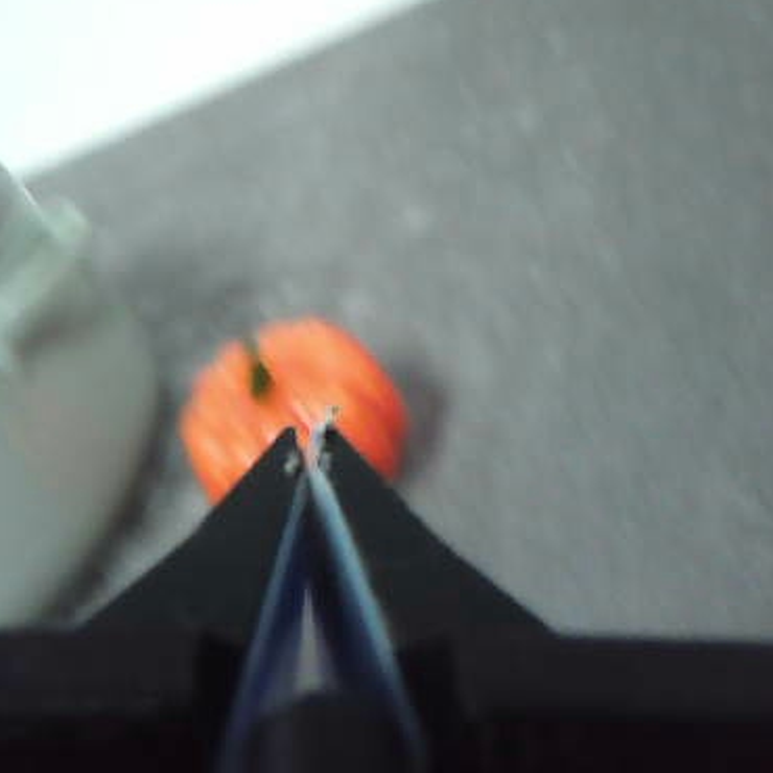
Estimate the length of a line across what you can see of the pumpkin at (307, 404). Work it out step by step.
Real span: about 8.5 cm
Edge pixels: (180, 422), (399, 391)
Span in the image = sqrt((399 - 180)^2 + (422 - 391)^2) = 221 px
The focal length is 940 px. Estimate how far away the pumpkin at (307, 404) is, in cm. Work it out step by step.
Distance from the camera = focal length * real span / span in the image = 940 * 8.5 / 221 = 36.2 cm
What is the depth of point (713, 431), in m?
0.295
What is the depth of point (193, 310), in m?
0.539
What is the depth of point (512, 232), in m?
0.437
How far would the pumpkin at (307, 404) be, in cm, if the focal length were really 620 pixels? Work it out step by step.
Distance from the camera = focal length * real span / span in the image = 620 * 8.5 / 221 = 23.8 cm
